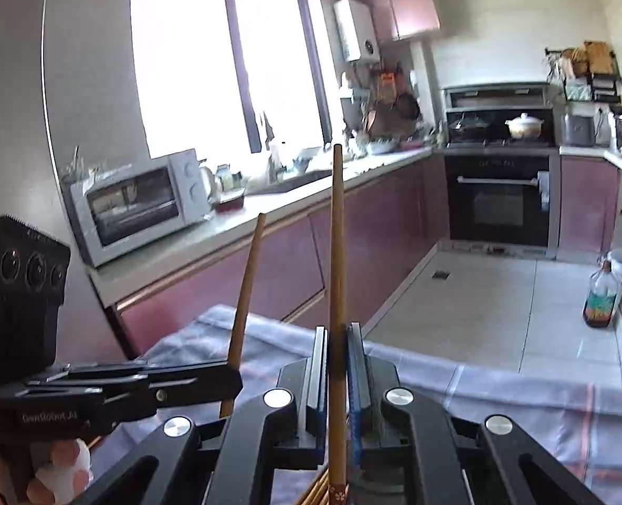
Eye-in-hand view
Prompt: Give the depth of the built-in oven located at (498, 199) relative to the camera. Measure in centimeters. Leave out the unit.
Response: 188.8

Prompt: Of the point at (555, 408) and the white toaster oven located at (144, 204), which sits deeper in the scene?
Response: white toaster oven located at (144, 204)

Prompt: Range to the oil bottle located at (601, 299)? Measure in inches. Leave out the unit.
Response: 40.9

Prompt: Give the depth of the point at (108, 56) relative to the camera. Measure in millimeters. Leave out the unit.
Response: 971

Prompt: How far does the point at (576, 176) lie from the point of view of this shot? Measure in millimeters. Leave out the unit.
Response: 1447

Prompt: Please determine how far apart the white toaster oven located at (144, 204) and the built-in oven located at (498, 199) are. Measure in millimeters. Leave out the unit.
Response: 2042

